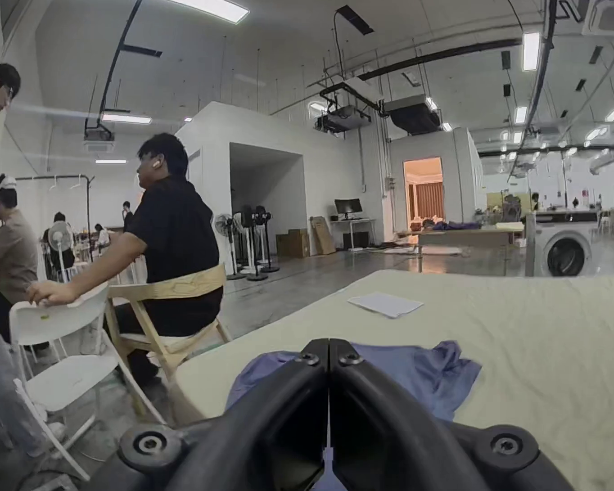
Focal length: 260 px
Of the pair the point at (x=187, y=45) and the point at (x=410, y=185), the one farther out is the point at (x=410, y=185).
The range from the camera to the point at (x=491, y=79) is 566 cm.
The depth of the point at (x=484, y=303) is 71 cm.
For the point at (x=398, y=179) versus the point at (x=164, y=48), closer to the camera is the point at (x=164, y=48).
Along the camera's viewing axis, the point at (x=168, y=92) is 659 cm out.
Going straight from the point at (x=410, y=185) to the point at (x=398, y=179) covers 42 cm.
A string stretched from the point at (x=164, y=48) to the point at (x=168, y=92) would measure 237 cm.
